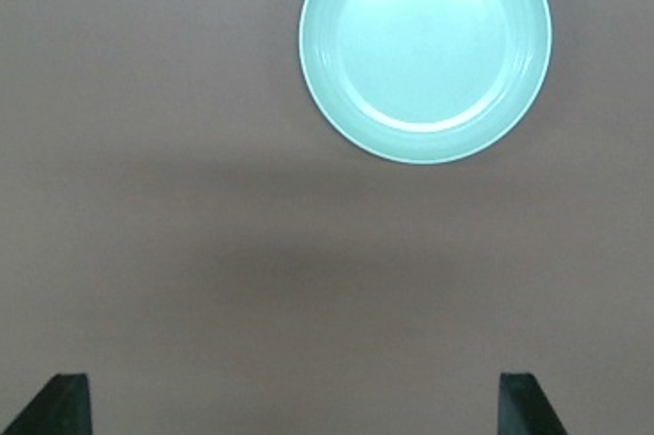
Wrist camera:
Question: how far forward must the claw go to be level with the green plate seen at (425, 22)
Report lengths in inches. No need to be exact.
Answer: 16

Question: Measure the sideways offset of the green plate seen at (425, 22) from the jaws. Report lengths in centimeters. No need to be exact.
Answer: right 8

